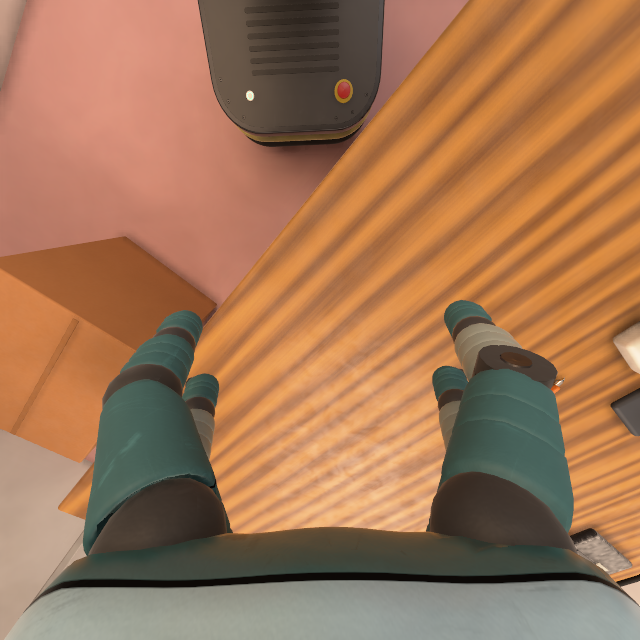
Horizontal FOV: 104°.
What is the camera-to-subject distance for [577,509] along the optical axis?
58.6 cm

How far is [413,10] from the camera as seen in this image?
2.457 ft

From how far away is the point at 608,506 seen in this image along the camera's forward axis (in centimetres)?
58.1

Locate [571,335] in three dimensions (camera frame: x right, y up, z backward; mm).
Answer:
(392, -24, -385)

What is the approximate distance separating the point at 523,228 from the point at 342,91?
59.9cm

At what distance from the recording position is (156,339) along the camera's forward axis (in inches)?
3.48

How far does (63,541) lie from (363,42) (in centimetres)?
250.5

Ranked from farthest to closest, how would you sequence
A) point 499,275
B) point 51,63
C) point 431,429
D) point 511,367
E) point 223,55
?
point 51,63, point 223,55, point 431,429, point 499,275, point 511,367

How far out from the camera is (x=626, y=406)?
0.429 meters

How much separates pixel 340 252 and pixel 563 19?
30.1 cm

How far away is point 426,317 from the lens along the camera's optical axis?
0.371 metres

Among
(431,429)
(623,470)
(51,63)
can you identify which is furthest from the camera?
(51,63)

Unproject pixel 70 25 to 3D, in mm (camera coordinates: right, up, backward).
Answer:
(-769, 908, -761)

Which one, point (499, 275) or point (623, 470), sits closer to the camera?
point (499, 275)

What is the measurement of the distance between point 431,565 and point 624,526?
107.1 cm

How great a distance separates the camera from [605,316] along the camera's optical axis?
0.371 metres

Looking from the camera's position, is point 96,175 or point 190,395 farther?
point 96,175

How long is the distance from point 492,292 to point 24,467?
2383 mm

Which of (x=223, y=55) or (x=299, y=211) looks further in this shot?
(x=223, y=55)

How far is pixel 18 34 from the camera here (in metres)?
0.769

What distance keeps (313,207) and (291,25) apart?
63.1 cm

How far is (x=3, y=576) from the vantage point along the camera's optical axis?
1.150 m

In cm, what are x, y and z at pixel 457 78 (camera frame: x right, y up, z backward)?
(14.2, 25.0, -25.5)
